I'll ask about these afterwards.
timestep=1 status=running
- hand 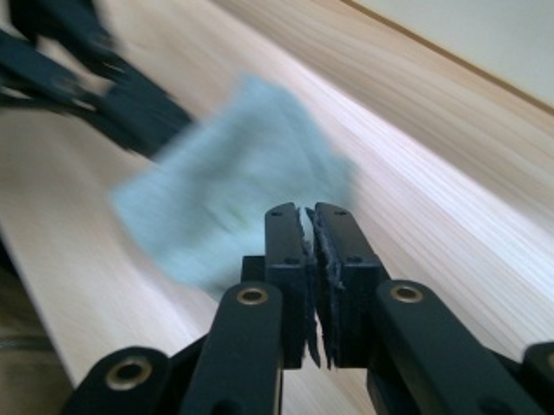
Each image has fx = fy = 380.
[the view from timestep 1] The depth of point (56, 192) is 7.7 inches.
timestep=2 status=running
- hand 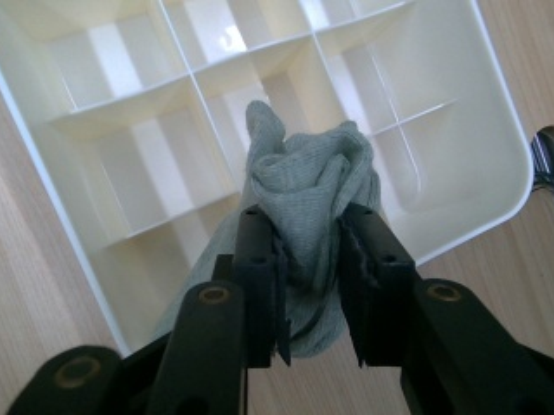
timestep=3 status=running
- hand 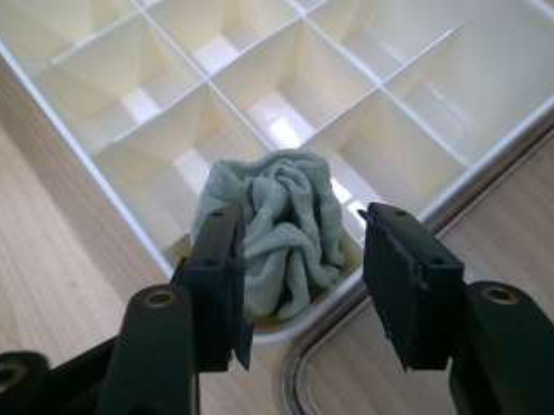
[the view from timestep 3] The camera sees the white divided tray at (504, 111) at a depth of 8.1 inches.
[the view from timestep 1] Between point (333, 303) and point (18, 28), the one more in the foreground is point (333, 303).
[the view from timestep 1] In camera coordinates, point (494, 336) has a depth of 5.1 inches.
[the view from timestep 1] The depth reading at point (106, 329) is 6.3 inches.
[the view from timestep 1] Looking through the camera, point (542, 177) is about 5.7 inches away.
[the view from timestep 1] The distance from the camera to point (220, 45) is 8.4 inches.
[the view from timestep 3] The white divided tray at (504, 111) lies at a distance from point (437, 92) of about 1.7 inches.
